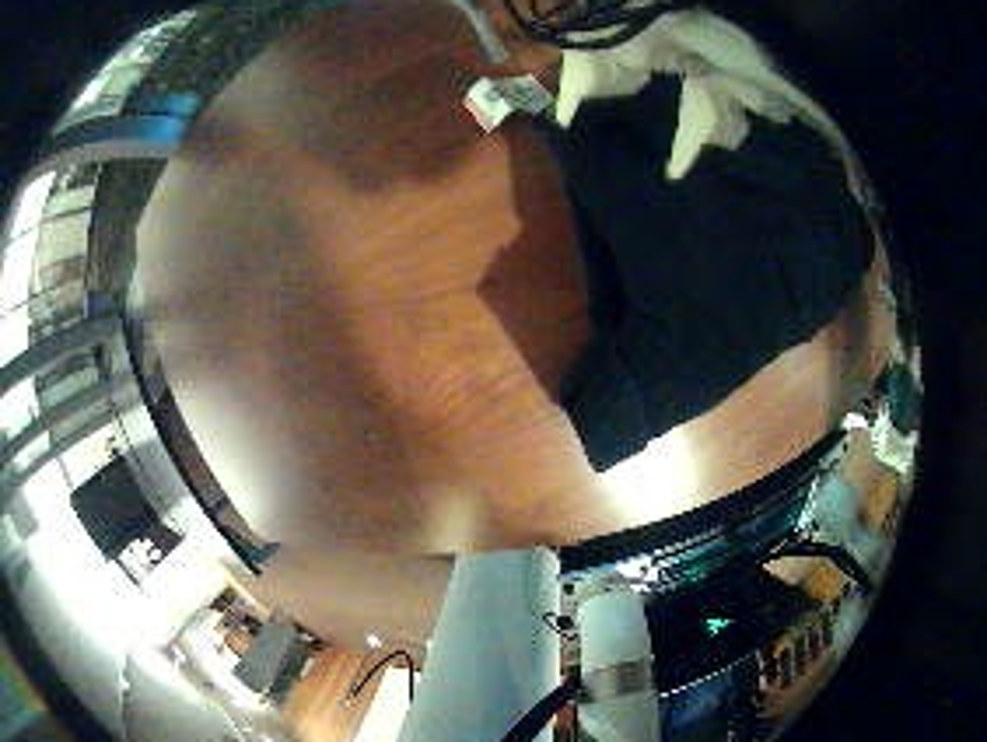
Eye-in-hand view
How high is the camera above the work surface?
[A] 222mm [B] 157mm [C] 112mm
[B] 157mm
